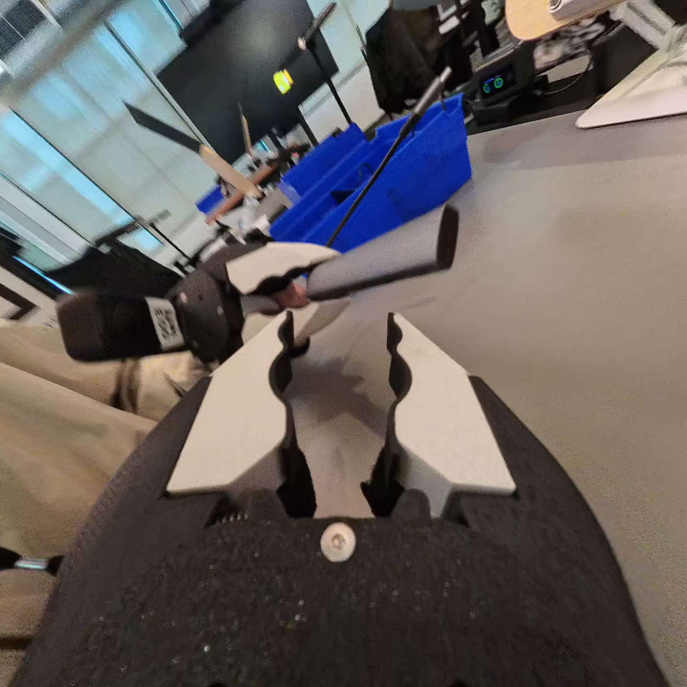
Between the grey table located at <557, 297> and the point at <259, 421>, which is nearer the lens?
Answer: The point at <259, 421>.
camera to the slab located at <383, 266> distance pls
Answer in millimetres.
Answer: 121mm.
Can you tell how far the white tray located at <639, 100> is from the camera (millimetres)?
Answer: 316mm.
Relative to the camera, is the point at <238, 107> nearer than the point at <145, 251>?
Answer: Yes.
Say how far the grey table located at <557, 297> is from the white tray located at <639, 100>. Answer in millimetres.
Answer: 291mm.
